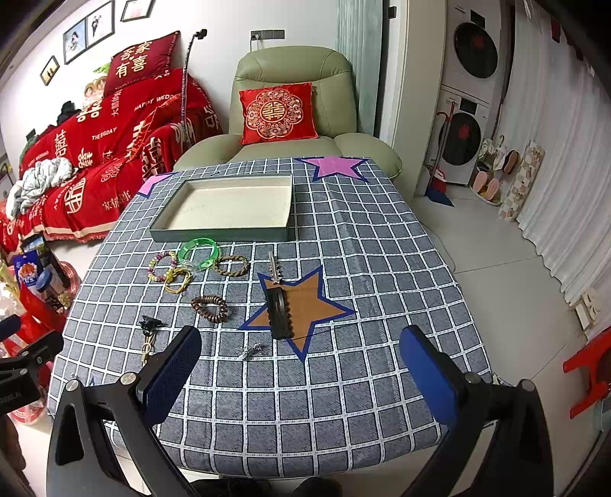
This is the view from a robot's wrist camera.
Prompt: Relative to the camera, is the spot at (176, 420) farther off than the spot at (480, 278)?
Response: nope

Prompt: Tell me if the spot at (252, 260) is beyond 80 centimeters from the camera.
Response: nope

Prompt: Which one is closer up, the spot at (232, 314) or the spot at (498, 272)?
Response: The closer one is the spot at (232, 314).

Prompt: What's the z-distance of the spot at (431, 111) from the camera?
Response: Roughly 103.2 centimeters.

